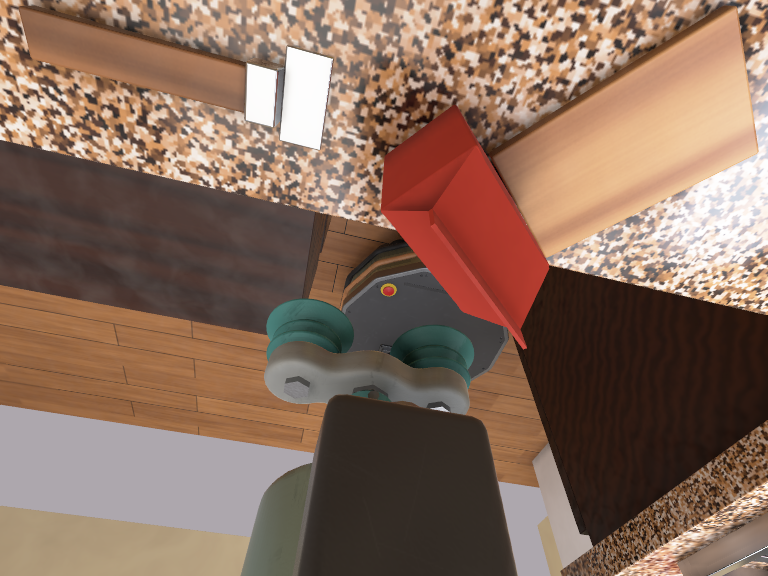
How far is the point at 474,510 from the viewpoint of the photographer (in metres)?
0.062

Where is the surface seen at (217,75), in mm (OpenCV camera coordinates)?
(-103, -131, 245)

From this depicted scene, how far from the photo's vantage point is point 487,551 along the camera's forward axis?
58 mm

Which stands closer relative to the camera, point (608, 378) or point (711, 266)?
point (711, 266)

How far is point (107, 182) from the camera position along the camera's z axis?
1.483 feet

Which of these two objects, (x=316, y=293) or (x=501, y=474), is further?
(x=501, y=474)

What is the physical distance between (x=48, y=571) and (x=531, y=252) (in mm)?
3561

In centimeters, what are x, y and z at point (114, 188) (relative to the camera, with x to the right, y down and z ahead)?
(-31.0, -11.4, 45.6)

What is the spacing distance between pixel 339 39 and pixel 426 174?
0.113 metres

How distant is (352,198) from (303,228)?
18.9 cm

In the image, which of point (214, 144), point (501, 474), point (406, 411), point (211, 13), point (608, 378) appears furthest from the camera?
point (501, 474)

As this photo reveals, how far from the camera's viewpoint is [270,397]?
1895 millimetres

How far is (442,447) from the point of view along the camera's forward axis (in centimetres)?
7.0

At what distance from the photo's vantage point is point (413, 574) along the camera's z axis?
0.053 meters

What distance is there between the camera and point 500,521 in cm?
6.2

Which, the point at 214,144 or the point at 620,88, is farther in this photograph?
the point at 214,144

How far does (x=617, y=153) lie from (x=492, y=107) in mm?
91

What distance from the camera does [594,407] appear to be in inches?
38.38

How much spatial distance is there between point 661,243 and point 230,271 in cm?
47.2

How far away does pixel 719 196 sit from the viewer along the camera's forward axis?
0.298m

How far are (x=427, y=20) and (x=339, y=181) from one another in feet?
0.384

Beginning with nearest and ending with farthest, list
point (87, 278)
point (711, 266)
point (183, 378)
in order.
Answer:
point (711, 266)
point (87, 278)
point (183, 378)

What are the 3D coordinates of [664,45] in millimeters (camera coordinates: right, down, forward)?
(168, -145, 237)
